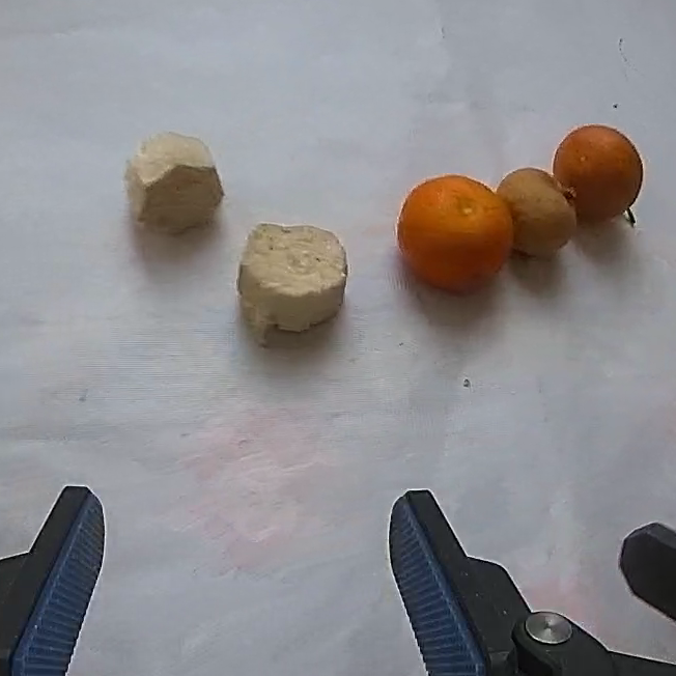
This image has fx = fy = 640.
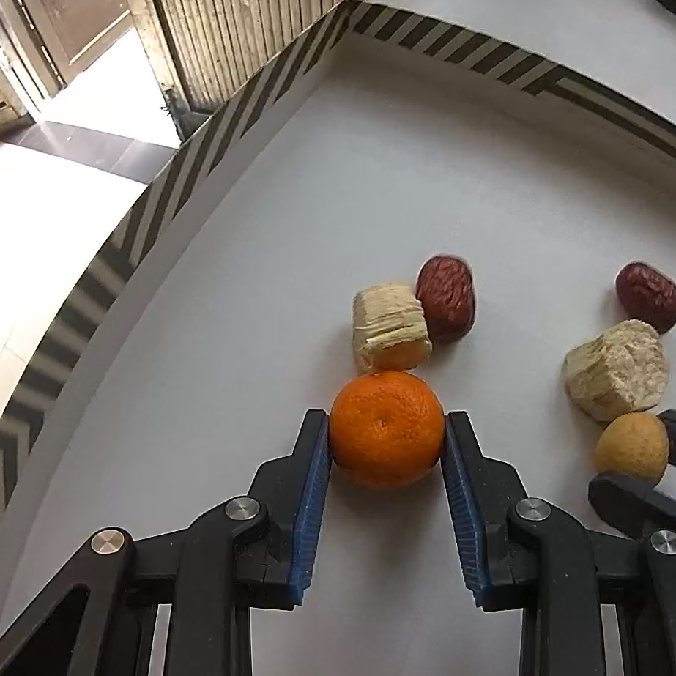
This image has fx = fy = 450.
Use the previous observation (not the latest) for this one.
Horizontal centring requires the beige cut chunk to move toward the right.
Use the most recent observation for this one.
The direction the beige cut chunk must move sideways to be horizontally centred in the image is left.
